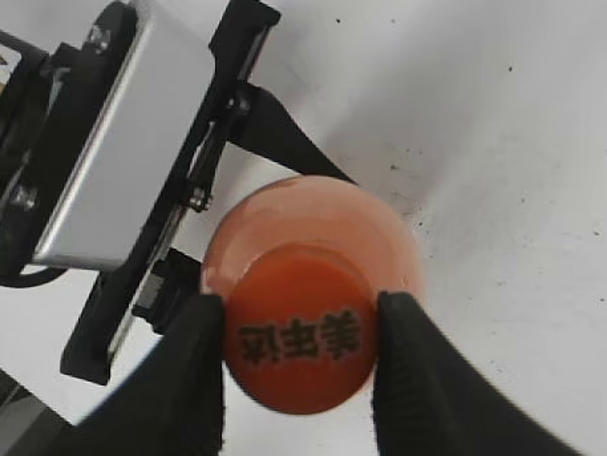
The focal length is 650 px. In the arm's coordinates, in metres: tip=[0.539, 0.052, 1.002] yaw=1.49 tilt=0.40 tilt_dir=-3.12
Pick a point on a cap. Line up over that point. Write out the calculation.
Cap: pixel (302, 344)
Where the gripper would land: (301, 344)
Offset right in the image ≈ 0.000 m
Offset up in the image ≈ 0.001 m
Image right, in the arm's axes = (cos(yaw), sin(yaw)) = (cos(1.49), sin(1.49)) = (0.081, 0.997)
Image up, in the arm's axes = (-sin(yaw), cos(yaw)) = (-0.997, 0.081)
Move = offset right × image right + offset up × image up = 0.000 × (0.081, 0.997) + 0.001 × (-0.997, 0.081) = (-0.001, 0.000) m
New position = tip + move = (0.539, 0.052) + (-0.001, 0.000) = (0.538, 0.052) m
Distance to move = √((-0.001)² + 0.000²) = 0.001 m
Lined up before moving (within 0.02 m)? 0.001 < 0.02, so yes
